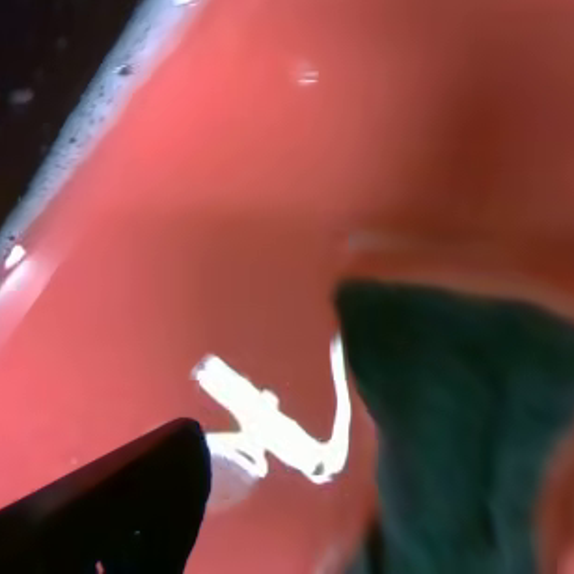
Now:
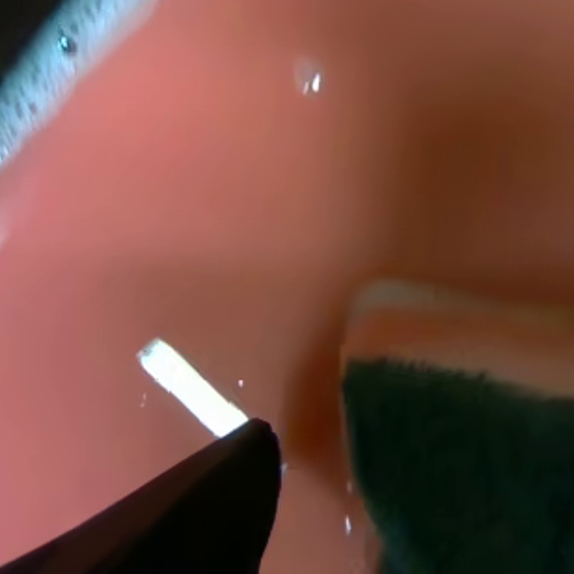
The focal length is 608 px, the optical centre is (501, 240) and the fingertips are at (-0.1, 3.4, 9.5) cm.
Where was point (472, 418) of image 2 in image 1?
[432, 316]
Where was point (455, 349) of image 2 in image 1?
[419, 273]
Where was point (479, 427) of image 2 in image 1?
[438, 322]
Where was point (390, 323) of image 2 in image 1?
[373, 256]
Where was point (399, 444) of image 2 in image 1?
[380, 338]
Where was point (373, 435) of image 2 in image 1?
[360, 333]
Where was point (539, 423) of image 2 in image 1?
[473, 315]
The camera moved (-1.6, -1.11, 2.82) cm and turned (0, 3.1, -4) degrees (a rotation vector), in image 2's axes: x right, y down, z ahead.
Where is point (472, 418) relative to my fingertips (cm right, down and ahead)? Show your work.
In image 1: (432, 316)
Lens distortion: small
With the camera's turn undone = (432, 316) rotated by (0, -3.1, 4) degrees = (393, 310)
Shift in y = 310 - 418 = -108 px
Pixels from centre = 310 - 240 = 70 px
Depth = (focal length × move down - pixels from centre × move ahead) / shift = (608 × (-1.11) - 70 × 2.82) / (-108) = (-674.88 - 197.4) / (-108) = -872.28 / (-108) = 8.1 cm
Right of the camera = (x - centre x) × depth / focal length = (472 - 501) × 8.1 / 608 = -0.4 cm
Down from the camera = (y - centre y) × depth / focal length = (418 - 240) × 8.1 / 608 = 2.4 cm
Offset = (right, down, depth) - fingertips = (-0.4, 2.4, 8.1) - (-0.1, 3.4, 9.5) = (-0.3, -1.0, -1.4) cm
If I closed now, would that point be between the fingertips? maybe
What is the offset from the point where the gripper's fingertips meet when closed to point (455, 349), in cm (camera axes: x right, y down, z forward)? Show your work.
In image 1: (419, 273)
Lens distortion: small
With the camera's turn undone = (419, 273) rotated by (0, -3.1, 4) degrees = (383, 266)
Shift in y = 266 - 349 = -83 px
Pixels from centre = 266 - 240 = 26 px
Depth = (focal length × move down - pixels from centre × move ahead) / shift = (608 × (-1.11) - 26 × 2.82) / (-83) = (-674.88 - 73.32) / (-83) = -748.2 / (-83) = 9.0 cm
Right of the camera = (x - centre x) × depth / focal length = (455 - 501) × 9.0 / 608 = -0.7 cm
Down from the camera = (y - centre y) × depth / focal length = (349 - 240) × 9.0 / 608 = 1.6 cm
Offset = (right, down, depth) - fingertips = (-0.7, 1.6, 9.0) - (-0.1, 3.4, 9.5) = (-0.6, -1.8, -0.5) cm
If I closed now, would that point be between the fingertips? maybe
